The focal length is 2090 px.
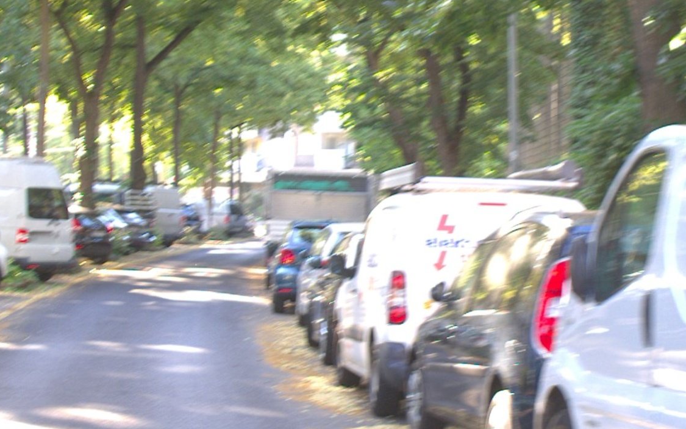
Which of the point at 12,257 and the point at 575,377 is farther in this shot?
the point at 12,257

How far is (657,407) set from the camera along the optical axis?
866 cm

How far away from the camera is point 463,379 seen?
1324 centimetres

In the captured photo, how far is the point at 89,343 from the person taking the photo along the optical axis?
26247 millimetres

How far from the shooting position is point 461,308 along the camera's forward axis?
45.3 feet

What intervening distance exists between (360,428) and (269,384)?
4.02 m

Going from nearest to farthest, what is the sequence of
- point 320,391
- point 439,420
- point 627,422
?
point 627,422
point 439,420
point 320,391

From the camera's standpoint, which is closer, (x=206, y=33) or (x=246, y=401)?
(x=246, y=401)

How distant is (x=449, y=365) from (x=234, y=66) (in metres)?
57.8

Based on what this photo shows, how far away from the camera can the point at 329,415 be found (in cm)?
1707

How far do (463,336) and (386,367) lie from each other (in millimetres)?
3352

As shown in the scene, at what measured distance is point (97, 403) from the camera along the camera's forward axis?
17.9 m

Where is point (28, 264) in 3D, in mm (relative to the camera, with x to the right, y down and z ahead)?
(-5418, 857, 35894)

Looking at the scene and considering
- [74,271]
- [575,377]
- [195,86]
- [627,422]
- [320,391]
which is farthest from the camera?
[195,86]

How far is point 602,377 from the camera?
940 centimetres

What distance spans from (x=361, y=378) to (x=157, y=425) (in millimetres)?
3180

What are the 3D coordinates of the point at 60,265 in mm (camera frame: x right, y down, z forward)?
(-5549, 987, 40935)

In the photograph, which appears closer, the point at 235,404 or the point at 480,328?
the point at 480,328

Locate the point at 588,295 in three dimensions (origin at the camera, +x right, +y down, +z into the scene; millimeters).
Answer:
(1090, 358, 9301)

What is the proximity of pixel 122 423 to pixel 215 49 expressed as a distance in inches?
2188

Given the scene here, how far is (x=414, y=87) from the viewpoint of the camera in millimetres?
57389

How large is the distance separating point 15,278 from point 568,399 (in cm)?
2648

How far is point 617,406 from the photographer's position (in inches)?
362
